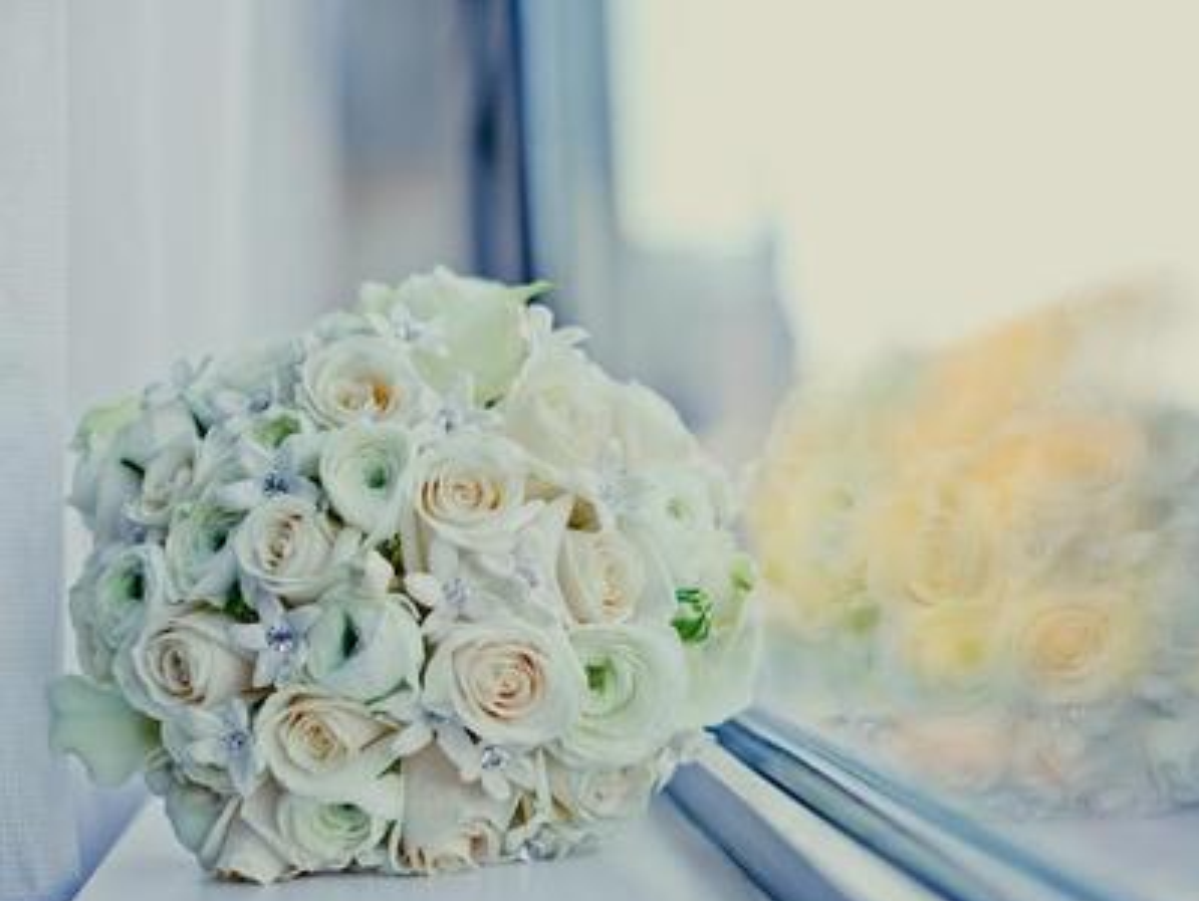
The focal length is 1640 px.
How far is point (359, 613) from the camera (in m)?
0.71
